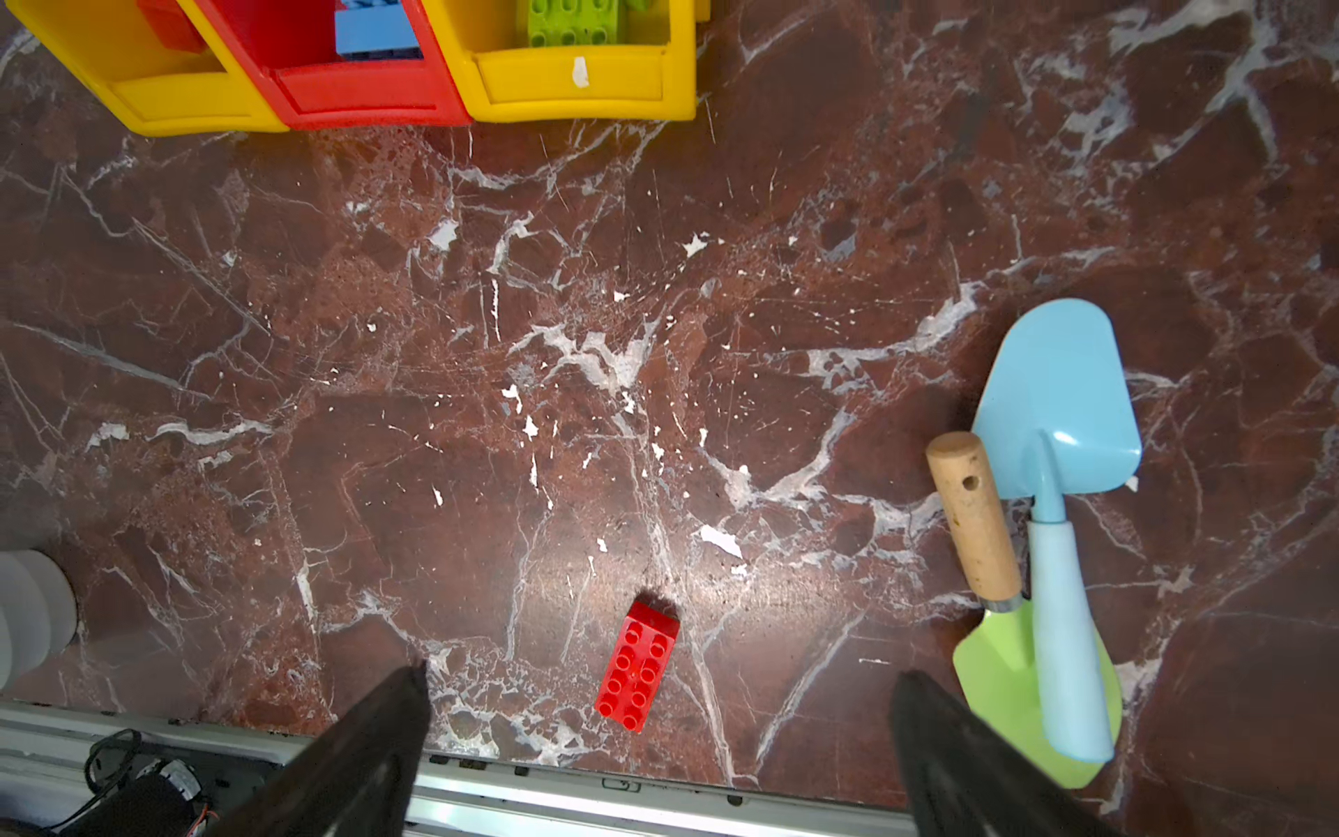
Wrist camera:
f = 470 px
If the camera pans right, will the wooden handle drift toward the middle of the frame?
yes
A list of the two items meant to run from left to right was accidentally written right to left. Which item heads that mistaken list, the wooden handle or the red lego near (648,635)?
the wooden handle
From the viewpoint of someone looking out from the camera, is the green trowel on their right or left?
right
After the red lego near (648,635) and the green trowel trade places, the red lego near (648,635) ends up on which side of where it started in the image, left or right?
right
